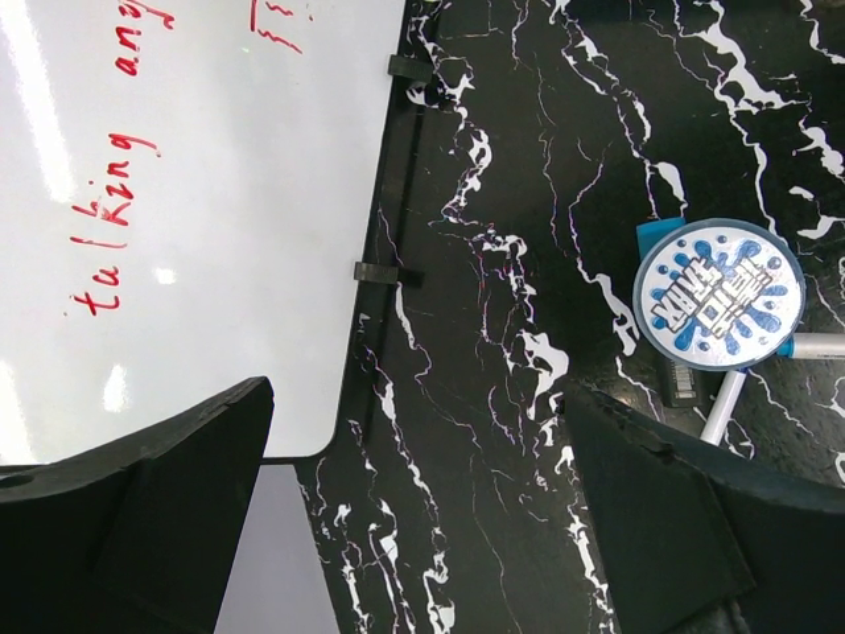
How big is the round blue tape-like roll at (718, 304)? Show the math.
Physical span ~ 6.3 cm
Opposite edges: (718, 219), (718, 370)
Span in pixels = 370 - 219 = 151 px
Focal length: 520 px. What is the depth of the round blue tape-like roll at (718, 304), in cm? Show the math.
Distance = focal length * physical span / span in pixels = 520 * 6.3 / 151 = 21.7 cm
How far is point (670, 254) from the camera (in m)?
0.221
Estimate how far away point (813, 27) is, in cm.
26.8
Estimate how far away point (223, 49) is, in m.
0.308
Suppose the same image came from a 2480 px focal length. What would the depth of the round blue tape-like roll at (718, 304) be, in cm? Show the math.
Distance = focal length * physical span / span in pixels = 2480 * 6.3 / 151 = 103.5 cm
